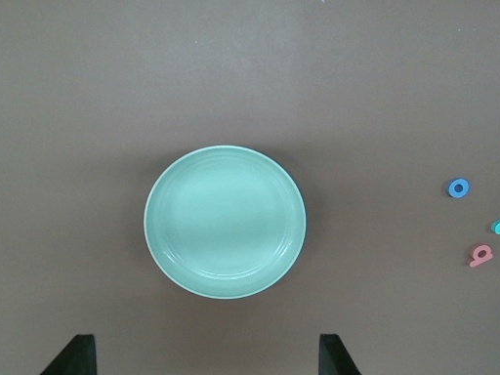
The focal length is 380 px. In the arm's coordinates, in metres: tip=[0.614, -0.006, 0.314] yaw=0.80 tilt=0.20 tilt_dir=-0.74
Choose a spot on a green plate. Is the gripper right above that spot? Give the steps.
Green plate: at (226, 210)
Where the gripper would land: (222, 176)
Gap right in the picture ≈ 0.004 m
Gap up in the picture ≈ -0.044 m
Picture right, in the arm's axes = (cos(yaw), sin(yaw)) = (cos(0.80), sin(0.80)) = (0.697, 0.717)
Picture up, in the arm's axes = (-sin(yaw), cos(yaw)) = (-0.717, 0.697)
Move = gap right × picture right + gap up × picture up = 0.004 × (0.697, 0.717) + (-0.044) × (-0.717, 0.697) = (0.034, -0.028) m
New position = tip + move = (0.614, -0.006) + (0.034, -0.028) = (0.648, -0.034) m
Distance to move = √(0.034² + (-0.028)²) = 0.044 m
Lined up (within 0.02 m)? 0.044 ≥ 0.02, so no
